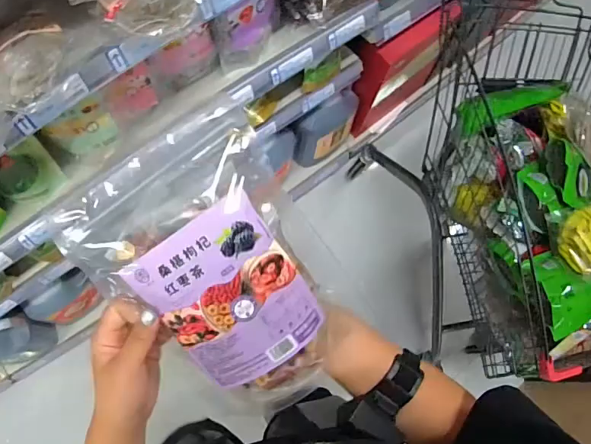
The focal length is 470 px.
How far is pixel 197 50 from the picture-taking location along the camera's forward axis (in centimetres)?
69.6

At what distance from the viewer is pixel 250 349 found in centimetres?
34.5

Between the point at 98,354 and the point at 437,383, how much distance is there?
310mm

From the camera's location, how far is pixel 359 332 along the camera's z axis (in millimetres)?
426

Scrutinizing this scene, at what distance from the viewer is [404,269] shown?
5.038 ft

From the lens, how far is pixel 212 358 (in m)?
0.345

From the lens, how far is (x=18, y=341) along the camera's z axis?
3.262ft

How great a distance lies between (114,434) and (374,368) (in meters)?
0.237

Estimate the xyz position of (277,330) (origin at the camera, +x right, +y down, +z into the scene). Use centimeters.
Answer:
(-1.1, 8.0, 34.5)

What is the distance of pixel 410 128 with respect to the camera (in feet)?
5.106

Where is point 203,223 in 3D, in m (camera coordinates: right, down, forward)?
(-0.063, 0.001, 0.317)

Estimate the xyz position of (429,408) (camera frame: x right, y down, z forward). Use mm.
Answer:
(138, 171, 413)

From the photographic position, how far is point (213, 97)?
0.756 meters

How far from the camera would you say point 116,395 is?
0.327 m
